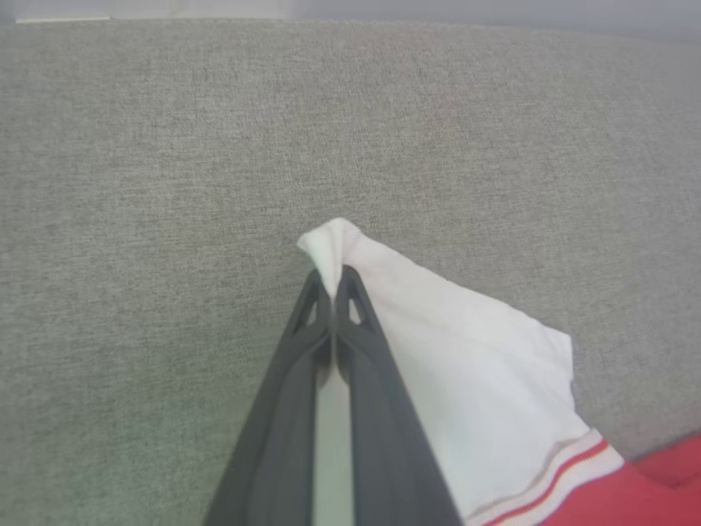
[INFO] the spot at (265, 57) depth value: 7 inches.
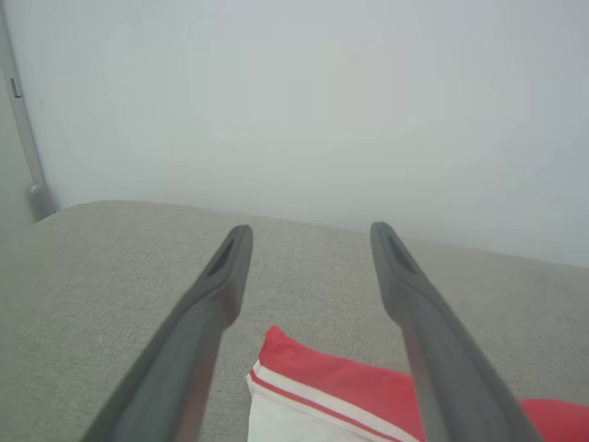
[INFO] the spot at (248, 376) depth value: 10 inches.
